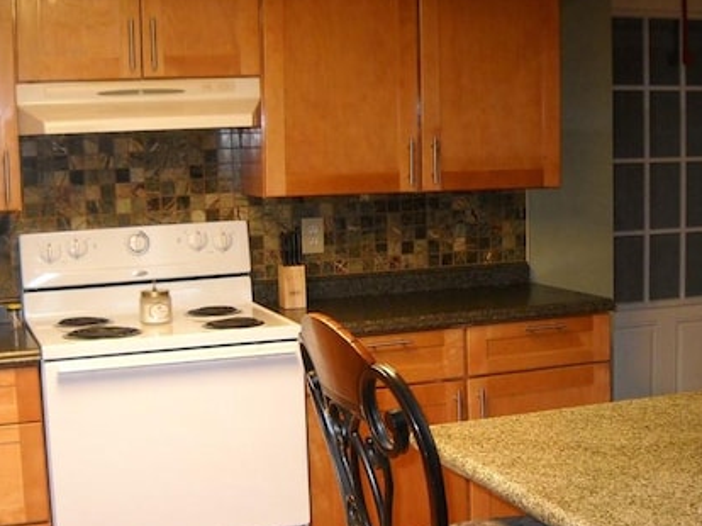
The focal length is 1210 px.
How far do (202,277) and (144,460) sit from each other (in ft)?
2.62

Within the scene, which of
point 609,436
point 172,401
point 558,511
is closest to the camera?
point 558,511

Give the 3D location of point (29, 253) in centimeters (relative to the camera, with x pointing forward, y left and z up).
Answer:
(384, 101, 3)

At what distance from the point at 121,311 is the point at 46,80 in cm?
78

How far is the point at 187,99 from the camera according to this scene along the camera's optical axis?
12.2 ft

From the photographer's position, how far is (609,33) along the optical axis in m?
4.44

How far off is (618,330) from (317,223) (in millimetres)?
1399

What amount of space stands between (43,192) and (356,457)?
2284 millimetres

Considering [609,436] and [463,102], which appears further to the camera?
[463,102]

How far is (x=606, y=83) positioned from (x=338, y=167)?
3.92 ft

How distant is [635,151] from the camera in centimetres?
481

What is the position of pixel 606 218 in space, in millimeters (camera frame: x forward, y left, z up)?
(4478, -948, 167)

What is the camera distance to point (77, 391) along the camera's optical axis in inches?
131

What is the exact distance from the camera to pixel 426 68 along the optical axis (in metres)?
3.93

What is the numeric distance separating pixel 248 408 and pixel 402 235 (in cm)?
108

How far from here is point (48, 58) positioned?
359cm

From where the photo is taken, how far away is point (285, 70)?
12.4 ft

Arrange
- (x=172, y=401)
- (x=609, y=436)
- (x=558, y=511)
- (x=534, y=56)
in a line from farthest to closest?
(x=534, y=56), (x=172, y=401), (x=609, y=436), (x=558, y=511)

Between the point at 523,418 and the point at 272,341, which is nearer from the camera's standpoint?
the point at 523,418

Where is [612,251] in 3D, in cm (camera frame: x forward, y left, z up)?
(457, -99, 4)

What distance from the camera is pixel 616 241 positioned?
4.79 m

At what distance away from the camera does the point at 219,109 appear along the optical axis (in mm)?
3736
